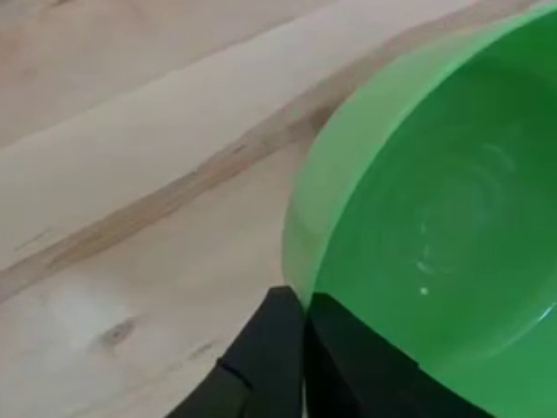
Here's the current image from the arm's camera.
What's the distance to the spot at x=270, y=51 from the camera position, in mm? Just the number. 287
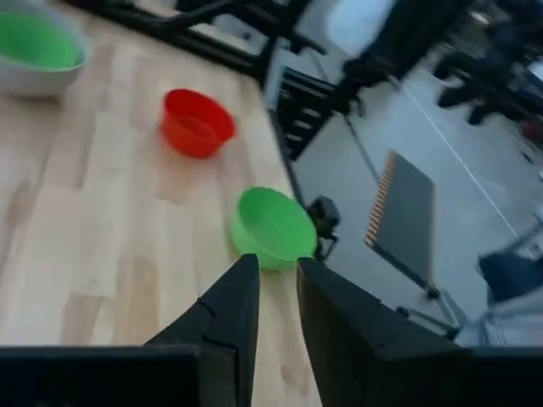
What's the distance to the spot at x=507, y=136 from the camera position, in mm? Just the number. 3444
